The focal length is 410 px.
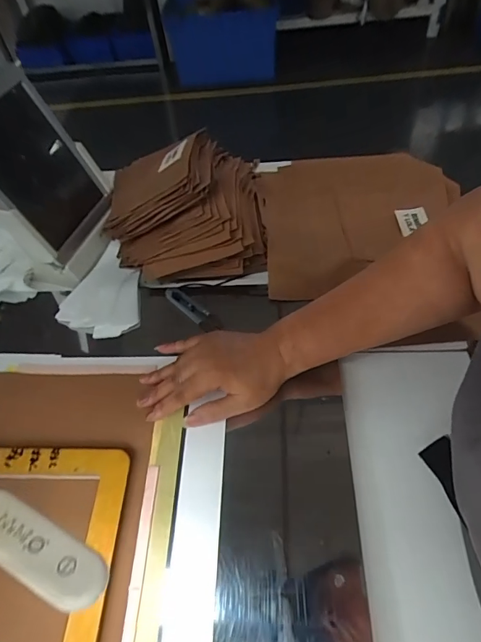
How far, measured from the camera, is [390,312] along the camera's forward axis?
38.4 cm

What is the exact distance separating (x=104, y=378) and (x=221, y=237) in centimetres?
22.1

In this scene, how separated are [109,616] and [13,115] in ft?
1.884

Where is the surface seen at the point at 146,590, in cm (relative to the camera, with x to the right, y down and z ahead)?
(-7.8, 22.5, 34.4)

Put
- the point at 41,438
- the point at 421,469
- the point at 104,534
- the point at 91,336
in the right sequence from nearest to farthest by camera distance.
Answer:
the point at 104,534 < the point at 421,469 < the point at 41,438 < the point at 91,336

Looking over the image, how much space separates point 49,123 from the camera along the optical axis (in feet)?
1.756

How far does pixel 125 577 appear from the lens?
0.345 m

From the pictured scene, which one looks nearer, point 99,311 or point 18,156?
point 99,311

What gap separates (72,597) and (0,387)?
0.331m

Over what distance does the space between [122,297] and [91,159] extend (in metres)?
0.201

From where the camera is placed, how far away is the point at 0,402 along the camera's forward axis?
0.459m

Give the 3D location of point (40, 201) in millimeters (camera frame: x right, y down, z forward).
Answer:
(-329, -197, 677)

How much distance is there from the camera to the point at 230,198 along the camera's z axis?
0.538 m

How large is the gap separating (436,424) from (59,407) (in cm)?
40.3

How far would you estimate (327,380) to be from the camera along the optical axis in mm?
472

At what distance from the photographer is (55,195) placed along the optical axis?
2.192ft

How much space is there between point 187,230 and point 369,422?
0.317m

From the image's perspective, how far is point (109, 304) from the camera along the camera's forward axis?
536mm

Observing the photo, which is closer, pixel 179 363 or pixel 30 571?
pixel 30 571

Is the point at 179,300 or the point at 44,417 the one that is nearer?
the point at 44,417

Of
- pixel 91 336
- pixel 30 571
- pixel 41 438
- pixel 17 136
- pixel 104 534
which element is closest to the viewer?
pixel 30 571

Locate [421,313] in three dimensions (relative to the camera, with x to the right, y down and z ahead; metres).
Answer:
(0.168, -0.007, 0.382)

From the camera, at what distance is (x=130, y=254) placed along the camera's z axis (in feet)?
1.814
